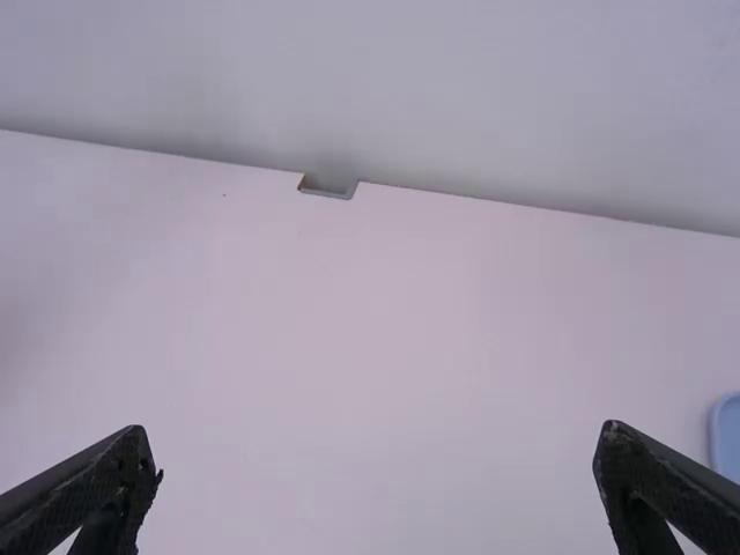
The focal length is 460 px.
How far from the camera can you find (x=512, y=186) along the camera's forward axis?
489mm

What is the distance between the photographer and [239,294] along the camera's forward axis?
426mm

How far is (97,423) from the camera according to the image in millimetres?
358

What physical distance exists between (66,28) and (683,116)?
24.38 inches

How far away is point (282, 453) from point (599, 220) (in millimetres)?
373

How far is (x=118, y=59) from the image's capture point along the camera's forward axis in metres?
0.500

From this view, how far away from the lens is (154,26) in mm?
453

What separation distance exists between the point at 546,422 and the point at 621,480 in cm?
27.4

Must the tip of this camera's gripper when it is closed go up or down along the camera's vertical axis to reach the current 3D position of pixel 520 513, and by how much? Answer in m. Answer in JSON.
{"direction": "down", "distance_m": 0.120}

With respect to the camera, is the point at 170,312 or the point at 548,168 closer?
the point at 170,312

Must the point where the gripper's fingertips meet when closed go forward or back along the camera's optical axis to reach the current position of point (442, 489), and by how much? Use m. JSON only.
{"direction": "forward", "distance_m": 0.219}

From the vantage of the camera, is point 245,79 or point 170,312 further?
point 245,79

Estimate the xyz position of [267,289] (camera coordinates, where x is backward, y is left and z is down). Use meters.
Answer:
(-0.428, 0.098, 0.006)

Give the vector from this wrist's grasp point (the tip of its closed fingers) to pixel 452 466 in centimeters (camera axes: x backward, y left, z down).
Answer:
(-22.8, -5.7, 9.6)

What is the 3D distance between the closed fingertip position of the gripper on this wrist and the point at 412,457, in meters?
0.253

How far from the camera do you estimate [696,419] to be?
0.332 metres

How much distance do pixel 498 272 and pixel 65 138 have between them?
0.621m

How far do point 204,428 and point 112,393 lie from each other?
3.54 inches

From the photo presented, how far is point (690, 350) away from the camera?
36.4 cm

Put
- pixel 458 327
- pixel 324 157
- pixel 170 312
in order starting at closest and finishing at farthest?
pixel 458 327, pixel 170 312, pixel 324 157

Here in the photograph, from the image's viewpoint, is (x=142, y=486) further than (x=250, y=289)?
No

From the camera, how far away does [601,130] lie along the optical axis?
41.1cm

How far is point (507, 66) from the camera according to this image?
1.281 ft

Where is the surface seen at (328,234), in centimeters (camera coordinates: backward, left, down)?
(-46.6, 4.4, -5.0)

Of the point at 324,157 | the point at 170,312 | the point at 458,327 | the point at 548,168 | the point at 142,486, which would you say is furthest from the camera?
the point at 324,157

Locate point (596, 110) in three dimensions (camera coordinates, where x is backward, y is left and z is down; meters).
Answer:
(-0.399, -0.199, -0.153)

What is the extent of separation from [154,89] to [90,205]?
0.152 metres
